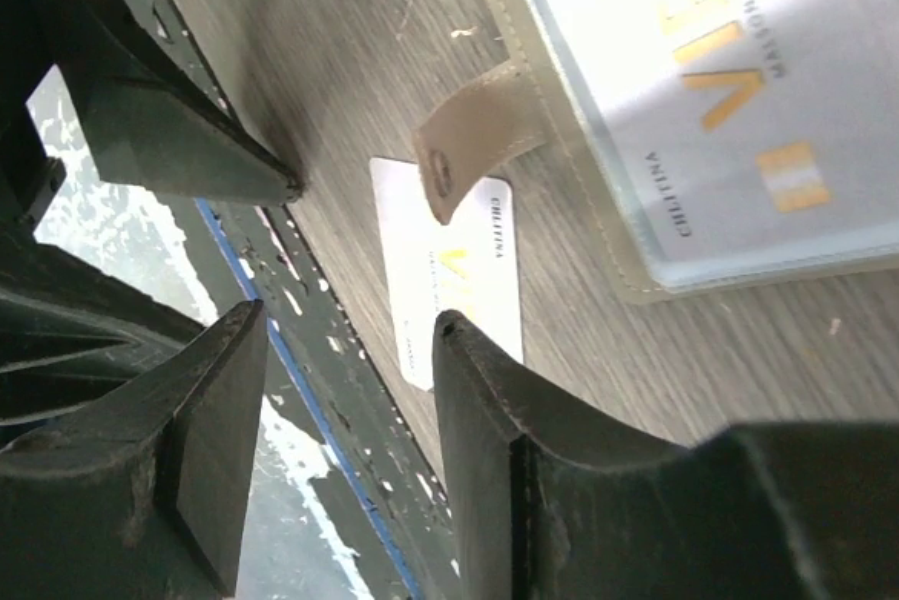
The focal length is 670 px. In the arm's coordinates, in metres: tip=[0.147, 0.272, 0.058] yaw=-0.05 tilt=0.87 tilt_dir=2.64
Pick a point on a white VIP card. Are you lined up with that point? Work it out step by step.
White VIP card: pixel (451, 263)
Spot straight below the gripper: (491, 237)
Error right in the image ≈ -0.013 m
Error up in the image ≈ -0.015 m
Image right, in the arm's axes = (cos(yaw), sin(yaw)) = (cos(-0.05), sin(-0.05)) = (0.999, -0.050)
Image up, in the arm's axes = (-sin(yaw), cos(yaw)) = (0.050, 0.999)
Move = error right × image right + error up × image up = -0.013 × (0.999, -0.050) + (-0.015) × (0.050, 0.999) = (-0.014, -0.014) m
New position = tip + move = (0.147, 0.272) + (-0.014, -0.014) = (0.133, 0.258) m
Distance to move = √((-0.014)² + (-0.014)²) = 0.01980 m
Lined up (within 0.02 m)? 0.01980 < 0.02, so yes
